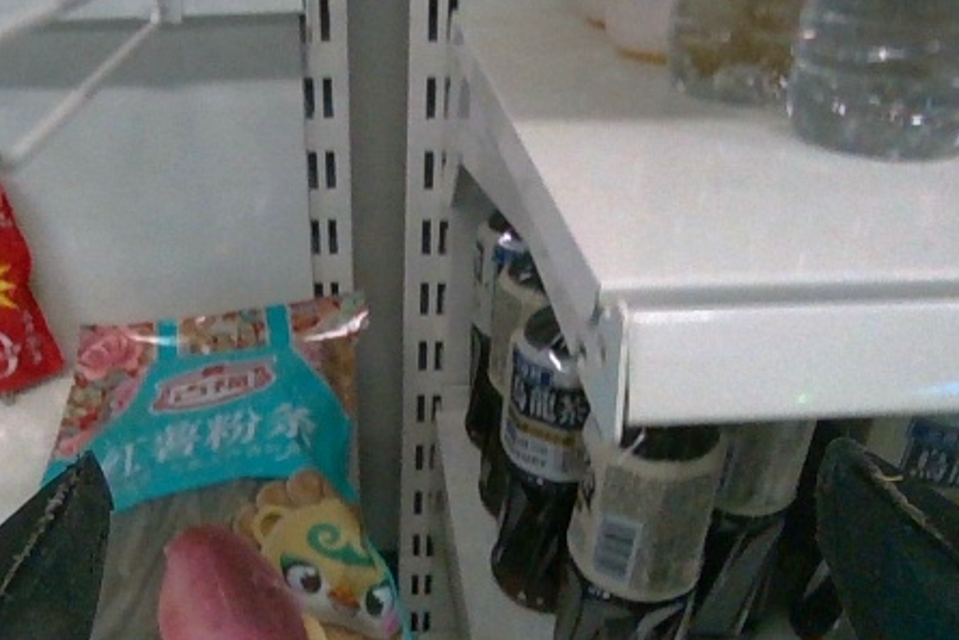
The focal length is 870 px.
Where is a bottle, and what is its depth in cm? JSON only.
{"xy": [641, 520], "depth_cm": 35.5}
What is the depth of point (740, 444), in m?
0.40
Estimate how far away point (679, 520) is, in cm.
35.4
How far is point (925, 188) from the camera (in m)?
0.28
